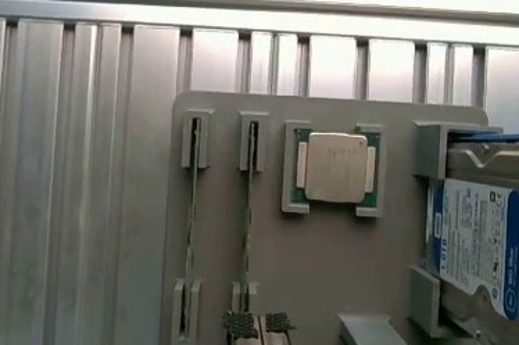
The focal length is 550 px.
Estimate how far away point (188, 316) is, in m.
0.34
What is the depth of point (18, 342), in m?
0.36
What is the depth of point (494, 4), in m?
0.37
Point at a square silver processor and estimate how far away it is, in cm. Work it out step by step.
Location: (337, 155)
Edge pixels: (332, 200), (339, 133)
Size in the image = sqrt((339 - 332)^2 + (200 - 133)^2) = 67 px
Actual size: about 4.3 cm
Depth = focal length * actual size / size in the image = 550 * 4.3 / 67 = 35.3 cm
